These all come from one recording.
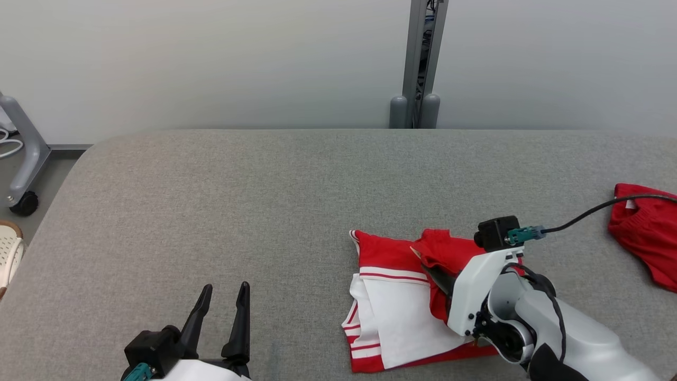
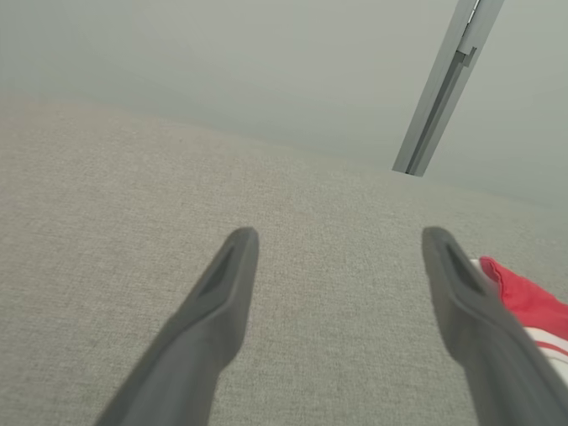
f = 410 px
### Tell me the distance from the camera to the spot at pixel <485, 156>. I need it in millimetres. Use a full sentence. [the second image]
The z-distance from the camera to the spot at pixel <485, 156> is 785 mm.

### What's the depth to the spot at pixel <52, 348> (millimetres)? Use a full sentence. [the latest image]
Looking through the camera, the spot at pixel <52, 348> is about 206 mm away.

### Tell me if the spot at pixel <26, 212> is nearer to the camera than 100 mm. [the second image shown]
No

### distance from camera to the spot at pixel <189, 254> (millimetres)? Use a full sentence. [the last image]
The spot at pixel <189, 254> sits 276 mm from the camera.

